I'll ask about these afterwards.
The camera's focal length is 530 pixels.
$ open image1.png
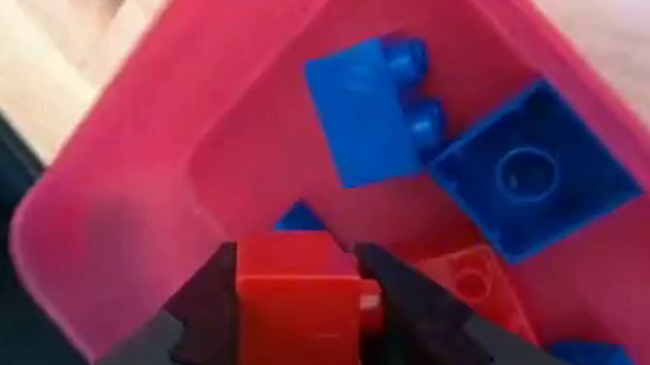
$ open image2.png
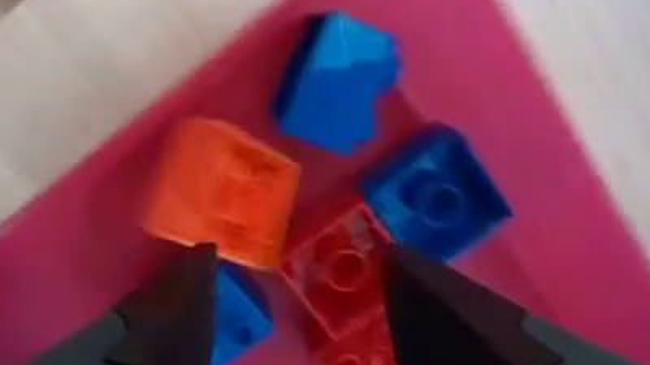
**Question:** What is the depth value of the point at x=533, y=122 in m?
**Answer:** 0.177 m

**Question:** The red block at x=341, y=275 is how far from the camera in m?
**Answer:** 0.164 m

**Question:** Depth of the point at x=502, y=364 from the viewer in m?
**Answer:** 0.067 m

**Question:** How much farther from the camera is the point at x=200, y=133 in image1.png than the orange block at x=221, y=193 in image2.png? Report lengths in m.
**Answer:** 0.044 m

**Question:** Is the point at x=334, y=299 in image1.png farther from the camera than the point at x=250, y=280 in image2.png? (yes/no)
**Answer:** no

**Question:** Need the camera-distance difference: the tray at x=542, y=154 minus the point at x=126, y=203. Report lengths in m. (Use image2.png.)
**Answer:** 0.025 m

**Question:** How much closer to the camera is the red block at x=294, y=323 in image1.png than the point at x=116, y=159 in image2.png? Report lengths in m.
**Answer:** 0.072 m

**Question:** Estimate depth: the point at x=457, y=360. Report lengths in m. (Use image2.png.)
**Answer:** 0.078 m

